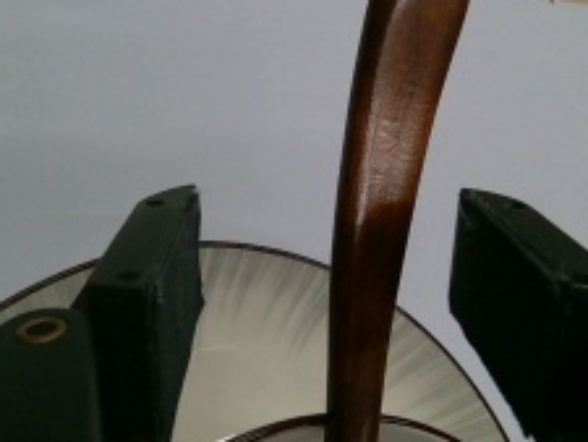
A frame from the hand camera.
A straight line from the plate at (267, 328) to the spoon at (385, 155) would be 89 mm long.
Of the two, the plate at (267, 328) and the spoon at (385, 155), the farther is the plate.
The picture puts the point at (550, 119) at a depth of 294 mm.
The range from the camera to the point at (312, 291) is 166 mm.
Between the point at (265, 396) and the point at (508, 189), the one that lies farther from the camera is the point at (508, 189).
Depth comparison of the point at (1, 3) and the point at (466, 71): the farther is the point at (466, 71).
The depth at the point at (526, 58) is 305 mm.
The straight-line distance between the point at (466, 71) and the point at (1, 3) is 204 mm.
